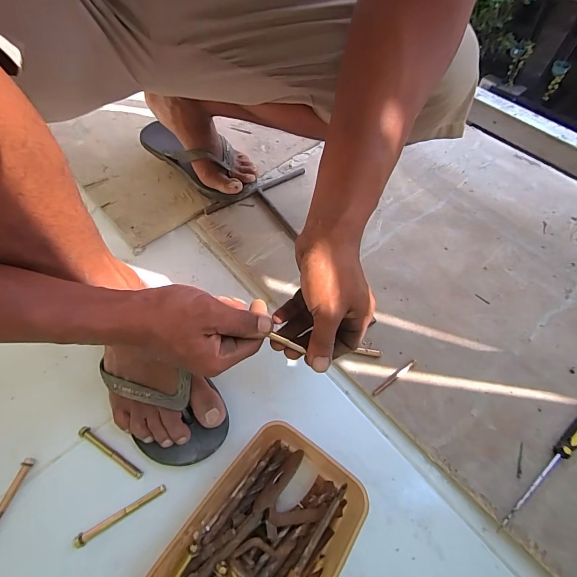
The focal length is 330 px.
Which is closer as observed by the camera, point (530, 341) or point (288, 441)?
point (288, 441)

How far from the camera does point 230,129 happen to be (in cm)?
67.3

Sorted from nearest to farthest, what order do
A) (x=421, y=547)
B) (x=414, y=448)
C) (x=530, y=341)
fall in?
(x=421, y=547) → (x=414, y=448) → (x=530, y=341)

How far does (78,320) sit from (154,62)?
309 millimetres

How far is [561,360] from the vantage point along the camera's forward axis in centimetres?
42.3

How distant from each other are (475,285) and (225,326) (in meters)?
0.385

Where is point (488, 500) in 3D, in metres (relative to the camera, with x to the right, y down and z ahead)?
(0.207, 0.219, 0.338)

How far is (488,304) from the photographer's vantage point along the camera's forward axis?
1.514 ft

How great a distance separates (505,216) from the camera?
552mm

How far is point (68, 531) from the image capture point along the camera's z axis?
0.338m

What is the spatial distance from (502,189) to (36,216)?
0.679 meters

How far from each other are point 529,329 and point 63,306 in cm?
52.9

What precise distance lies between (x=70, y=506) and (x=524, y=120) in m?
0.771

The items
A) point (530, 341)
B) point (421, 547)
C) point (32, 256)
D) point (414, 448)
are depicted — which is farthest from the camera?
point (530, 341)

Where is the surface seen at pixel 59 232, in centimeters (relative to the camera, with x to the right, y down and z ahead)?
(-17.7, -4.3, 25.3)

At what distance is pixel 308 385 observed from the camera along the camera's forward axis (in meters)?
0.412

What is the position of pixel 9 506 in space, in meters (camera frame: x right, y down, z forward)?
(-0.289, 0.226, 0.340)

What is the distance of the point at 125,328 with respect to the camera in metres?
0.247

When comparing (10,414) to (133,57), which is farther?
(10,414)

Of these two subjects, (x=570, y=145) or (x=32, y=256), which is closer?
(x=32, y=256)

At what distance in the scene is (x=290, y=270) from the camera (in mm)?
489

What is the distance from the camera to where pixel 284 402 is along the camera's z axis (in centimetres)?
39.8

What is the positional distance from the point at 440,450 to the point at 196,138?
547 mm
